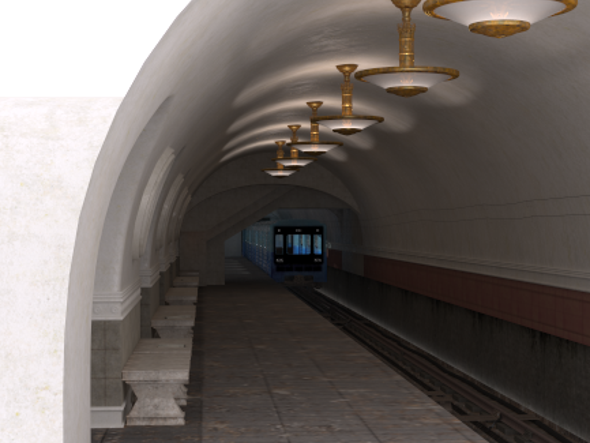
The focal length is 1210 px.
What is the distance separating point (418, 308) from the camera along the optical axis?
27.9 metres

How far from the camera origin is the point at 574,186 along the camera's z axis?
15052mm

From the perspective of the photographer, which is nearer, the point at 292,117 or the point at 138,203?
the point at 138,203

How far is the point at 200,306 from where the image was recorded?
2779 cm

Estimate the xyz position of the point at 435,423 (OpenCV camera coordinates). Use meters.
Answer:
(1.29, 1.85, 11.12)

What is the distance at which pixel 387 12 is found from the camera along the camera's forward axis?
12.4 metres

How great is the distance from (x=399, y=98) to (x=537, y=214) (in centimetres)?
313

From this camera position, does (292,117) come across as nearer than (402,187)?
Yes

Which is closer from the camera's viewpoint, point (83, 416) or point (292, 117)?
point (83, 416)

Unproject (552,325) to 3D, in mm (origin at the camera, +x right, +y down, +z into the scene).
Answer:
(3579, 1440, 16845)

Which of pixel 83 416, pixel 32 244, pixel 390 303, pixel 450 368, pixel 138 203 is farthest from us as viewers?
pixel 390 303

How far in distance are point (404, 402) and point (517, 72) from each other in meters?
4.05

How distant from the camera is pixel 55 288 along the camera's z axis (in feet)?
27.0

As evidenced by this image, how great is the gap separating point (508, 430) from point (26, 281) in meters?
9.79

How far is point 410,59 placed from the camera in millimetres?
11578

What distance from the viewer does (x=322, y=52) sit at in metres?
14.9

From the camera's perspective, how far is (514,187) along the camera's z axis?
702 inches

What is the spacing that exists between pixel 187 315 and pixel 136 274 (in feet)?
12.9

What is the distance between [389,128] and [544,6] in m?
14.8

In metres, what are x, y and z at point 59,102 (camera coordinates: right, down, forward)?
(-1.78, -0.89, 9.10)

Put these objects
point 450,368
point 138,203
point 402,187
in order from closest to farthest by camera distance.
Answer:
point 138,203
point 450,368
point 402,187

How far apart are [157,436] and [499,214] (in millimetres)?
10118

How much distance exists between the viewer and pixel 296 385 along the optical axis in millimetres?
13827
